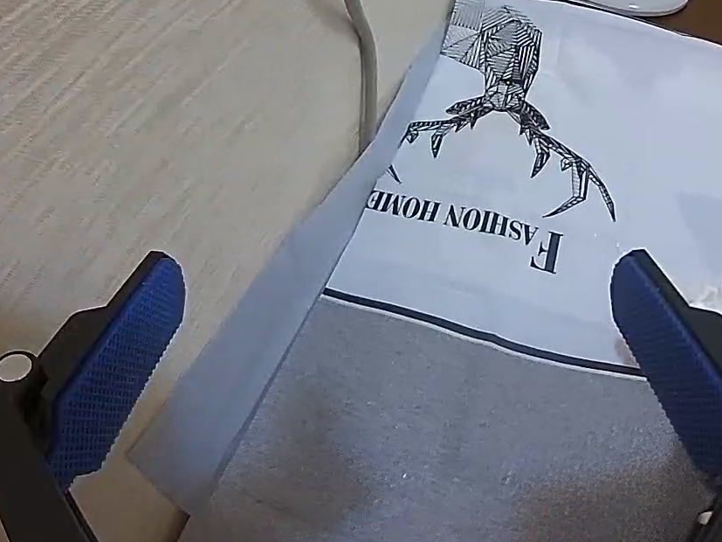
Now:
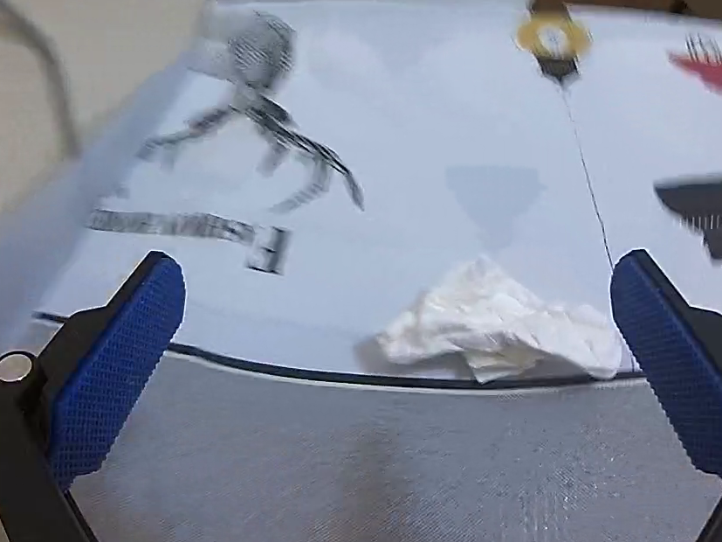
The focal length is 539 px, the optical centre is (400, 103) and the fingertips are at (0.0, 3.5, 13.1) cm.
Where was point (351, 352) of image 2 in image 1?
[613, 347]
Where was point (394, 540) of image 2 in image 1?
[631, 503]
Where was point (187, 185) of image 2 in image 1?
[468, 180]
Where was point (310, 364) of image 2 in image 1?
[585, 354]
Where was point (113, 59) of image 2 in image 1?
[399, 45]
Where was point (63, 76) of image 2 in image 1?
[371, 65]
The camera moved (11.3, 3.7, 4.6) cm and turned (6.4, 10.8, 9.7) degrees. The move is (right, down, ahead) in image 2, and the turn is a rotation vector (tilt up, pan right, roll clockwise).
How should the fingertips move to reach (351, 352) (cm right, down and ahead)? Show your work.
Match in image 1: (613, 347)
Lens distortion: too large to triangulate
Depth: about 21.5 cm
Right of the camera: about -2.1 cm
Down from the camera: about 10.8 cm
Offset = (right, down, depth) - fingertips = (-2.1, 10.8, 21.5) - (0.0, 3.5, 13.1) = (-2.1, 7.3, 8.4) cm
If I closed now, would that point be between the fingertips? no
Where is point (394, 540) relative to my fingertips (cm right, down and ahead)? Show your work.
Match in image 1: (631, 503)
Lens distortion: too large to triangulate
Depth: about 14.5 cm
Right of the camera: about -0.2 cm
Down from the camera: about 15.6 cm
Offset = (right, down, depth) - fingertips = (-0.2, 15.6, 14.5) - (0.0, 3.5, 13.1) = (-0.2, 12.1, 1.4) cm
If I closed now, would that point be between the fingertips? no
